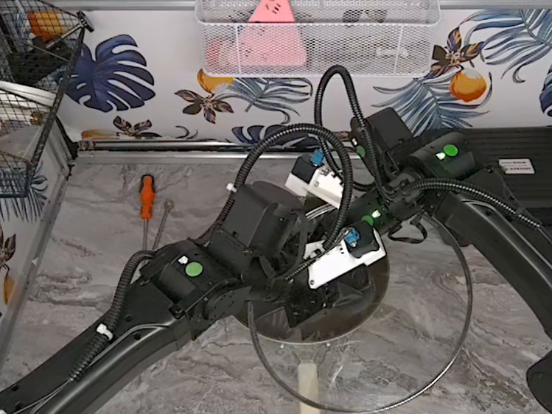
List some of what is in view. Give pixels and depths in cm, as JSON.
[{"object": "orange handled screwdriver", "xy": [147, 194], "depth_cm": 115.0}]
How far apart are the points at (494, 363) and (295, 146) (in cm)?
64.2
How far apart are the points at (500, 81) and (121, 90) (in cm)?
77.9
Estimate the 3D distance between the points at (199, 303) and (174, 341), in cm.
4.1
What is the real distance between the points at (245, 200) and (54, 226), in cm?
74.0
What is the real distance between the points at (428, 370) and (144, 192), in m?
0.660
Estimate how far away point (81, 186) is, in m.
1.194
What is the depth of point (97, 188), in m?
1.199
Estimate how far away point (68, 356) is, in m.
0.454
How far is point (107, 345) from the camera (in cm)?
45.7
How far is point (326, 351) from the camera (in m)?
0.949
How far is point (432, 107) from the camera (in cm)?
117.3
